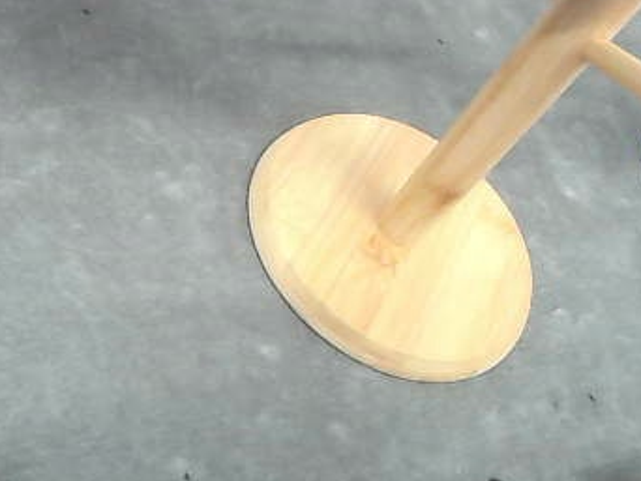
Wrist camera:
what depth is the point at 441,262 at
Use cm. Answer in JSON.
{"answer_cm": 42.0}

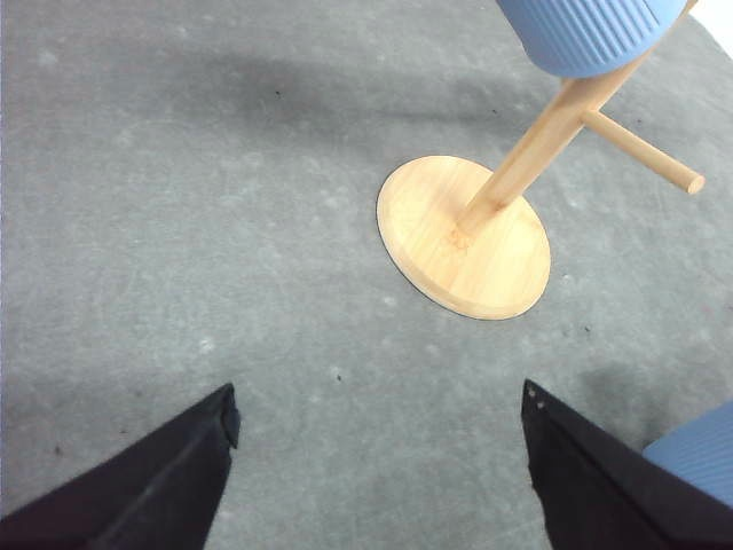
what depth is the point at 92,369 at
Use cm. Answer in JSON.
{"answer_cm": 27.2}

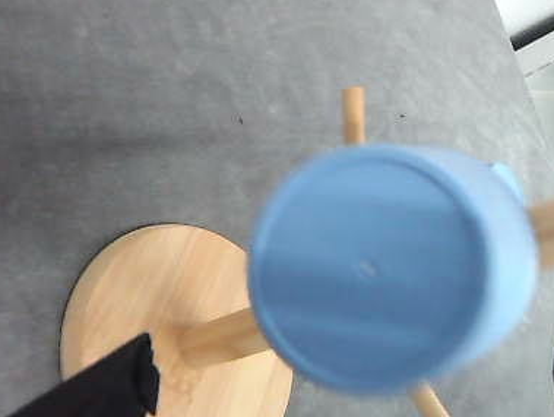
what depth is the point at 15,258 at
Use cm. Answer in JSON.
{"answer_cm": 35.5}

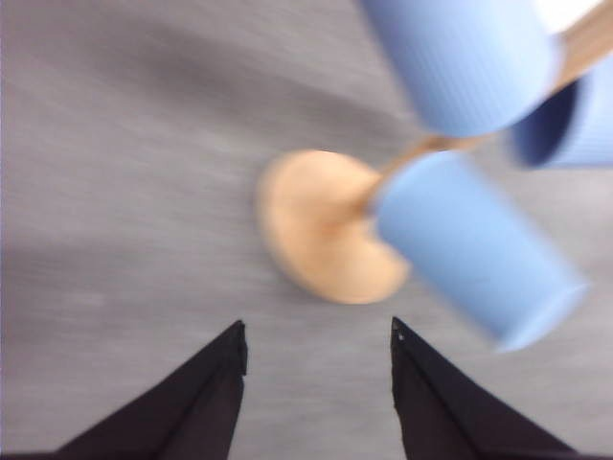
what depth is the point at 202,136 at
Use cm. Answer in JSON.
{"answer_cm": 37.4}

